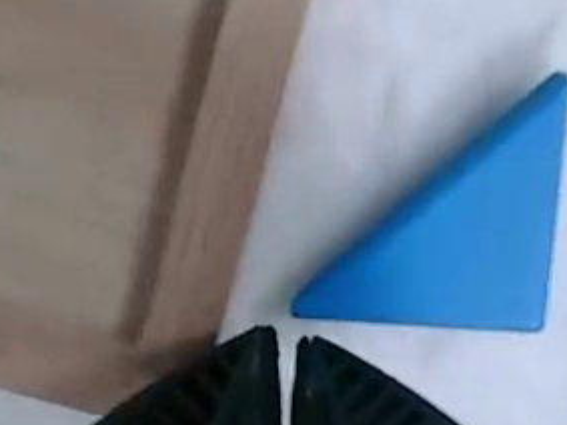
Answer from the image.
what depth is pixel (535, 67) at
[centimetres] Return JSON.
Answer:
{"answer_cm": 13}
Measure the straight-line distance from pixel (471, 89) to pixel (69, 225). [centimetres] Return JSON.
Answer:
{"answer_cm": 6}
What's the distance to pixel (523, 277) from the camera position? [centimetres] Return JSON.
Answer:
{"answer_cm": 13}
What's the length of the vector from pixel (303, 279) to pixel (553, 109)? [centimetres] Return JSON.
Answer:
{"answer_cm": 4}
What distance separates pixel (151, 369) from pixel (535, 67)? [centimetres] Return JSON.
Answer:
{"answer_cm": 7}
